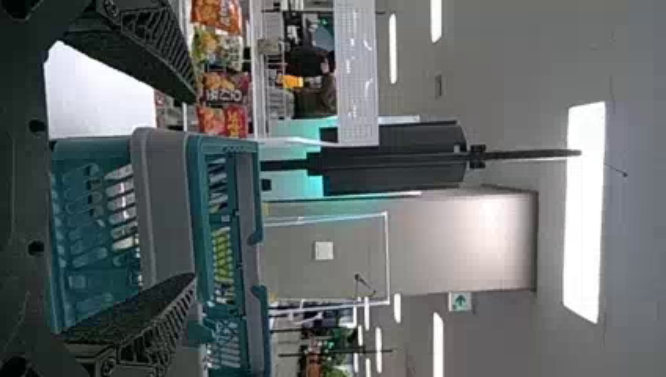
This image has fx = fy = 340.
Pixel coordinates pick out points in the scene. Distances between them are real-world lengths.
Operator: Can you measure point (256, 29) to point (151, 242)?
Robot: 1.37 m
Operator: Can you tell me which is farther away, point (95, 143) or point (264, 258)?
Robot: point (264, 258)
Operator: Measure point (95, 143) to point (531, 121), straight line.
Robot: 2.85 m
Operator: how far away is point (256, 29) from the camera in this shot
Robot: 1.44 m
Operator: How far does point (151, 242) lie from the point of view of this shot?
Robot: 0.29 m
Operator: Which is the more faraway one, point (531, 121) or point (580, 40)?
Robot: point (531, 121)
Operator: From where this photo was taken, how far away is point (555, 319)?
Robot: 2.28 m
